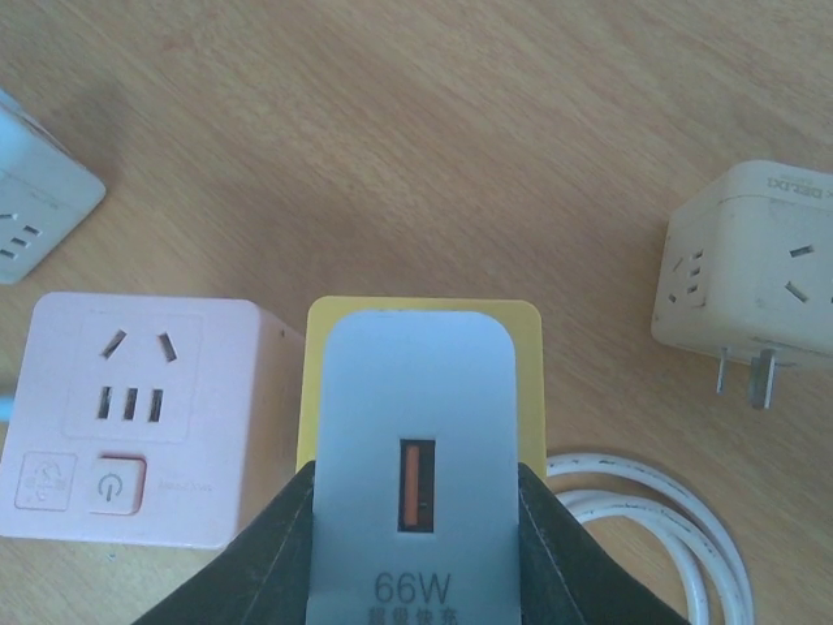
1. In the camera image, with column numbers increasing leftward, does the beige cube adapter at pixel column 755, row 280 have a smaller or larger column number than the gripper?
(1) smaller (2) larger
1
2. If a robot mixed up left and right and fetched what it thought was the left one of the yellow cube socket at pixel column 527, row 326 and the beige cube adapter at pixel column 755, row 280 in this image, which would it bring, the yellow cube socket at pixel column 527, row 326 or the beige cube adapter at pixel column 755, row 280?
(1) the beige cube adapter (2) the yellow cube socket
1
